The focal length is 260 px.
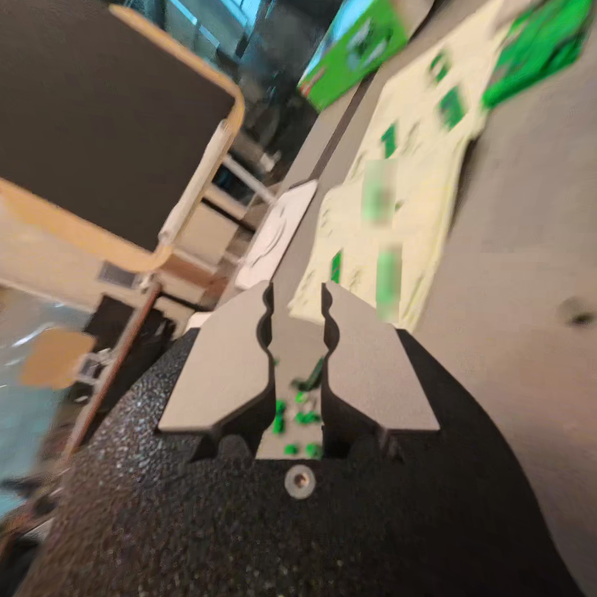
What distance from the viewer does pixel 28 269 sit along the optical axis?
2859mm

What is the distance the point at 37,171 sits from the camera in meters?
0.36

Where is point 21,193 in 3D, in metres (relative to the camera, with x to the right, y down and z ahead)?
(-0.384, -0.145, 0.358)

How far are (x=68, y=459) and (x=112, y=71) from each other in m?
1.97

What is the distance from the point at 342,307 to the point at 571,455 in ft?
0.39

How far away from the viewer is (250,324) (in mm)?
96

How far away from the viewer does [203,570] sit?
0.04 meters

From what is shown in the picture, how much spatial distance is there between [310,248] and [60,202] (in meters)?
0.36

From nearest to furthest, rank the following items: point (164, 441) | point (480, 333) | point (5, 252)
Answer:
point (164, 441) < point (480, 333) < point (5, 252)

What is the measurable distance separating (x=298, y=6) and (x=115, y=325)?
96.34 inches

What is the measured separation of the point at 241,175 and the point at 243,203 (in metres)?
3.73

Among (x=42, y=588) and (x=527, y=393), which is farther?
(x=527, y=393)

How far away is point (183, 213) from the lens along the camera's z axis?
396 millimetres

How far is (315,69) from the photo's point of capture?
1.728 ft

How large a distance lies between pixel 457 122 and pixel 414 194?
0.09 meters

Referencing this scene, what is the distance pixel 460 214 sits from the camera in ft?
0.67

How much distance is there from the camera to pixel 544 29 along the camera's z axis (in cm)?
11.9

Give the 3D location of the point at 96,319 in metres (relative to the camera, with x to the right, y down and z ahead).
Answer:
(-1.755, 0.184, 2.236)

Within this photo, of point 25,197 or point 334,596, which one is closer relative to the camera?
point 334,596

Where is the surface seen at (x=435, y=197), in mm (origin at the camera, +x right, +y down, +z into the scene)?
(114, -85, 218)

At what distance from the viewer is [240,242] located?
3282 mm

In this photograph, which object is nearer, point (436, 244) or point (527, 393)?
point (527, 393)

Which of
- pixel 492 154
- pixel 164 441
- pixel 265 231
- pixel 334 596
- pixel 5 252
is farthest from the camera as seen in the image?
pixel 5 252
